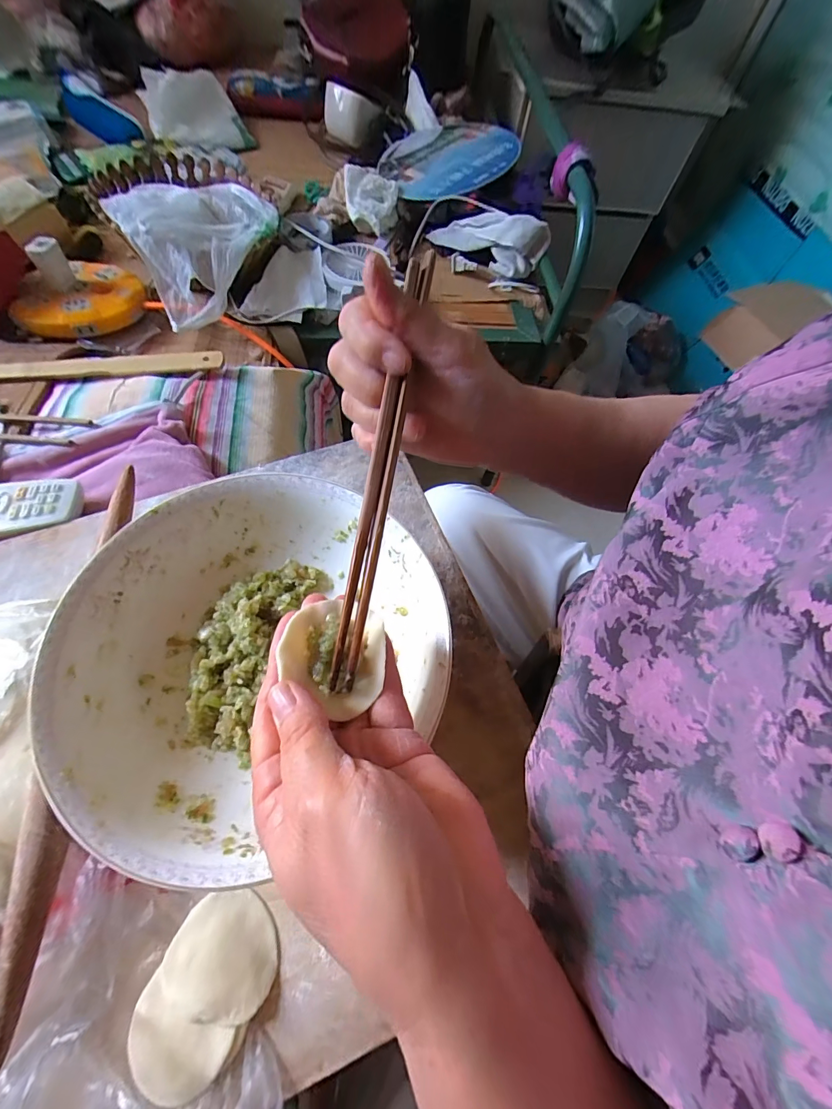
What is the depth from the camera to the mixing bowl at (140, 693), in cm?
26.3
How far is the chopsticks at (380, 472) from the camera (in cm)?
21.2
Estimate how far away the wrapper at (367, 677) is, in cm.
19.1
